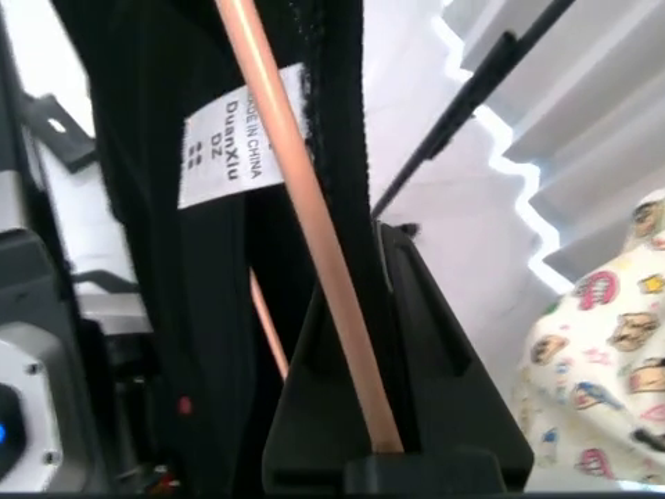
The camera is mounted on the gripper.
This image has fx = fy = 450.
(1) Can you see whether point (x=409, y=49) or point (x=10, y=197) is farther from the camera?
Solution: Point (x=409, y=49) sits farther back.
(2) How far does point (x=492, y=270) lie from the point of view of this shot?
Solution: Estimated at 1.3 meters.
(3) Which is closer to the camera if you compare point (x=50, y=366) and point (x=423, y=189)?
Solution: Point (x=50, y=366).
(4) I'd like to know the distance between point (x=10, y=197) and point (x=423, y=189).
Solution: About 1.2 meters apart.
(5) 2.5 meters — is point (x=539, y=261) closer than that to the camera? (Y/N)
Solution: Y.
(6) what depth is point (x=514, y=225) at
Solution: Somewhere near 1.4 meters.
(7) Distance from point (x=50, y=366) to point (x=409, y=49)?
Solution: I'd say 1.6 meters.
